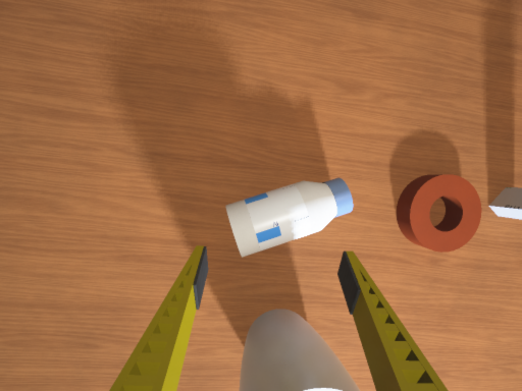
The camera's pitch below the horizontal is 82°.
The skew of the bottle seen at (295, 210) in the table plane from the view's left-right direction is 17°.
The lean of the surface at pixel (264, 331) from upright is 8°.
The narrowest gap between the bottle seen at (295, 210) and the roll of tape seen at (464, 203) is 57 mm.
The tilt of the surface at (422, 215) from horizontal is 0°.
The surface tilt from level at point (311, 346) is 87°.
